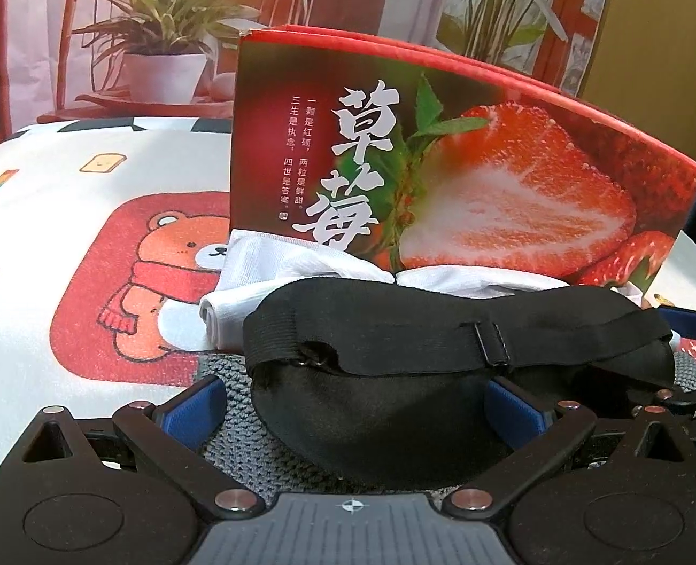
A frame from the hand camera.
the spot at (293,336) z distance from camera: 13.0 cm
the spot at (161,272) depth from viewpoint: 21.5 cm
direct distance the spot at (170,116)–the spot at (281,216): 50.7 cm
straight-line distance the spot at (286,335) to the spot at (161,272): 12.4 cm
range the spot at (72,41) to the spot at (293,336): 66.4 cm
depth to the spot at (281,216): 19.4 cm
closer to viewer the spot at (328,391) vs the spot at (170,116): The spot at (328,391)
